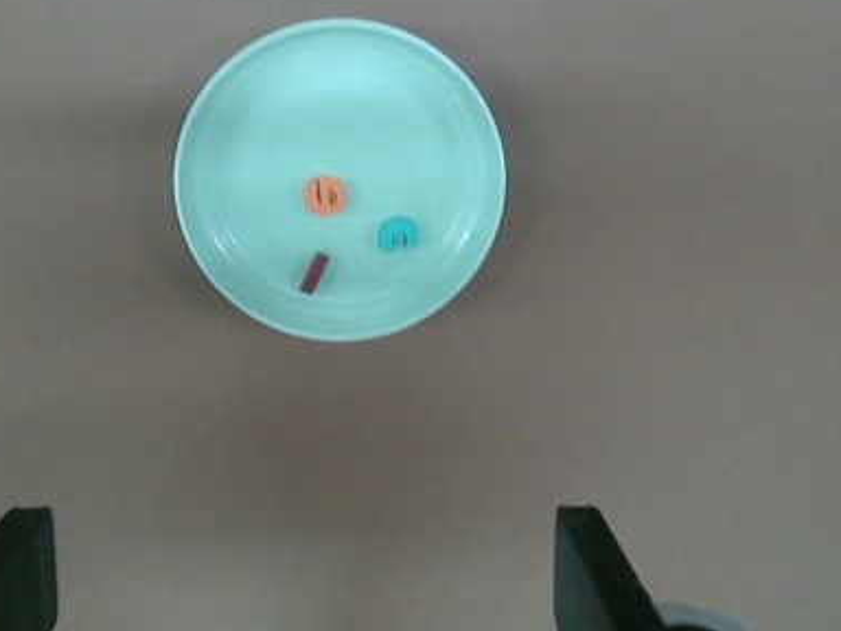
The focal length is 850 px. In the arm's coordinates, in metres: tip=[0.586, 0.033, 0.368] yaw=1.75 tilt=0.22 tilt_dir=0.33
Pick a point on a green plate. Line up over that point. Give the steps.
Green plate: at (358, 101)
Going straight down, the gripper lands at: (322, 124)
Offset right in the image ≈ 0.022 m
Offset up in the image ≈ 0.013 m
Image right, in the arm's axes = (cos(yaw), sin(yaw)) = (cos(1.75), sin(1.75)) = (-0.178, 0.984)
Image up, in the arm's axes = (-sin(yaw), cos(yaw)) = (-0.984, -0.178)
Move = offset right × image right + offset up × image up = 0.022 × (-0.178, 0.984) + 0.013 × (-0.984, -0.178) = (-0.017, 0.019) m
New position = tip + move = (0.586, 0.033) + (-0.017, 0.019) = (0.569, 0.052) m
Length of the move = √((-0.017)² + 0.019²) = 0.025 m
Lined up to begin with (within 0.02 m)? 0.025 ≥ 0.02, so no
